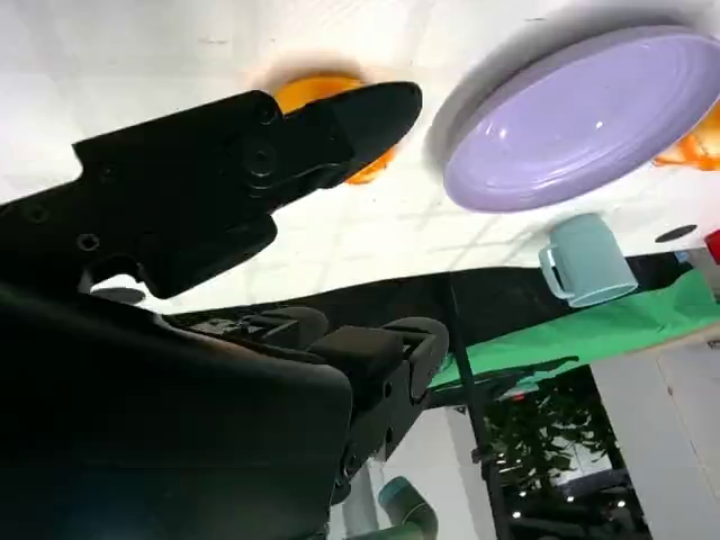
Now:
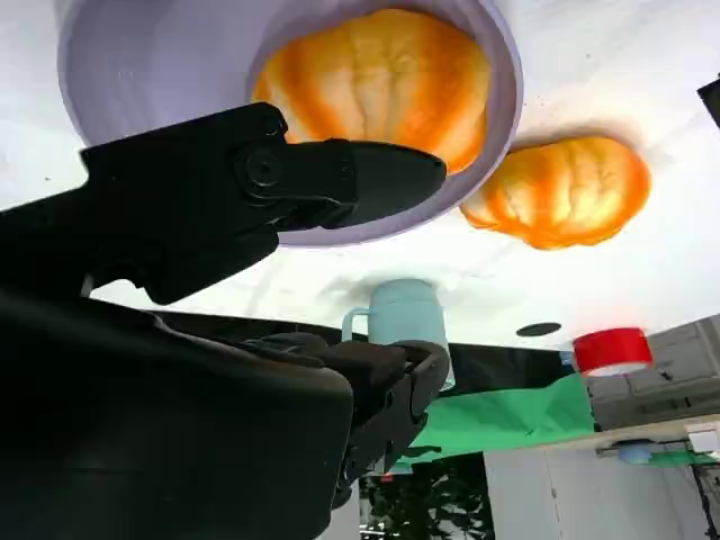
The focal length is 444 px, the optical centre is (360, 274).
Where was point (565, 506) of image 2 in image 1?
[685, 401]
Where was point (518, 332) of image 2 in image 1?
[657, 240]
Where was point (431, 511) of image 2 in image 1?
[542, 430]
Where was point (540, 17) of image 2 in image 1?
out of view
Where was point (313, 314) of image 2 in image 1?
[497, 258]
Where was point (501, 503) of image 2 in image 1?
[617, 409]
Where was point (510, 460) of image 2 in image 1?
[619, 368]
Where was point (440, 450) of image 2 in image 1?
[577, 359]
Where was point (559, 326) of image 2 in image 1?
[695, 227]
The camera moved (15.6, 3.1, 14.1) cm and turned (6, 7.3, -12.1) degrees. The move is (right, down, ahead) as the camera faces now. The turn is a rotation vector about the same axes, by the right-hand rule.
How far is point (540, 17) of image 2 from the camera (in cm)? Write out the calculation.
Match in image 1: out of view, so can't triangulate
Depth ≈ 18.8 cm
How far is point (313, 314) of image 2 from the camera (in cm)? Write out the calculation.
Match in image 1: (497, 258)
Lens distortion: small
Without the rotation = (497, 258) rotated by (-6, -7.3, 12.1) degrees = (433, 327)
Disparity in x = 433 - 313 = 120 px
Pixels from centre = 433 - 360 = 73 px
Depth = (focal length · move right - pixels from centre · move ahead) / disparity = (444 · 15.6 - 73 · 14.1) / 120 = (6926.4 - 1029.3) / 120 = 5897.1 / 120 = 49.1 cm
